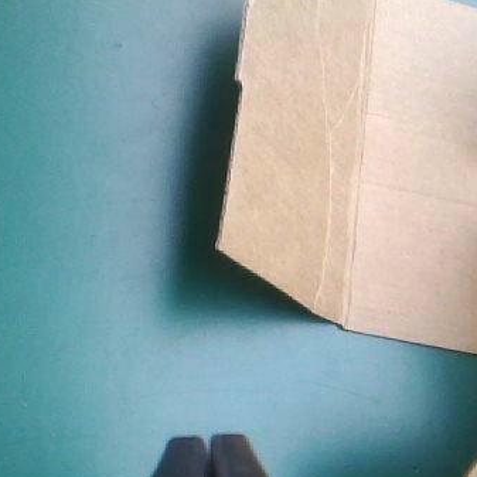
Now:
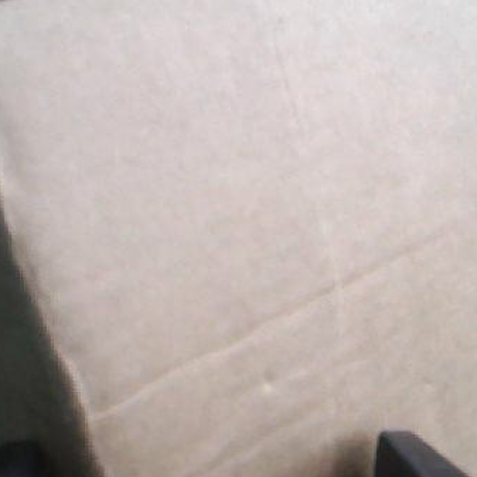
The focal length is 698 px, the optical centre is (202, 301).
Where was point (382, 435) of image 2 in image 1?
on the gripper
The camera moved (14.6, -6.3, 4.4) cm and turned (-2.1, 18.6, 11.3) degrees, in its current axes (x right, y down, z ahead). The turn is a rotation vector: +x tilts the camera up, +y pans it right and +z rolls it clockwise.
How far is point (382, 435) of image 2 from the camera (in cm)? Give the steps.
In image 1: it moves with the camera, so can't triangulate
Depth ≈ 11.4 cm
